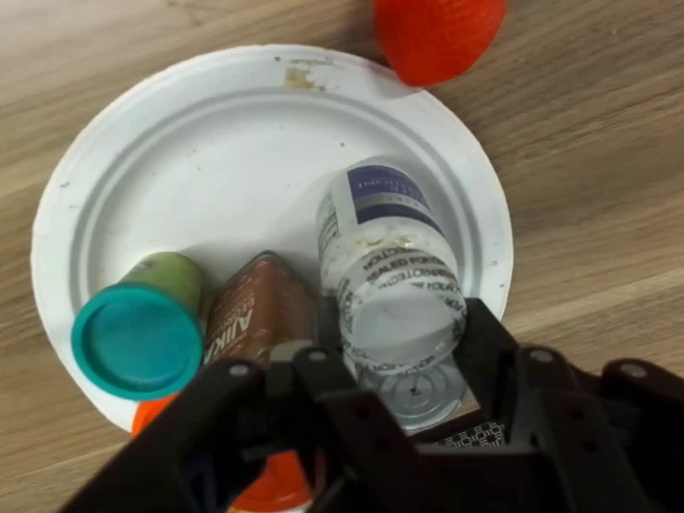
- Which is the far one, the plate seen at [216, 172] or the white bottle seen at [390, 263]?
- the plate
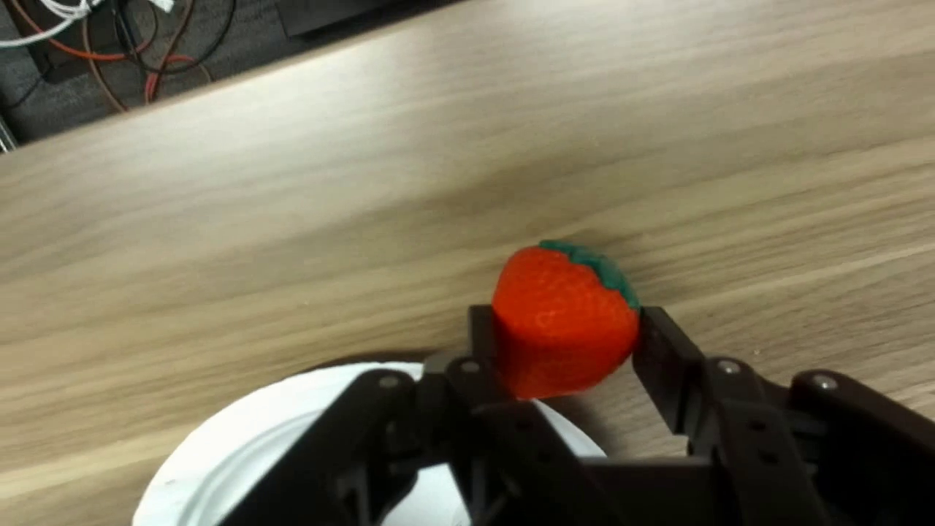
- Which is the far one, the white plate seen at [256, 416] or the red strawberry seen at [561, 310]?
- the white plate
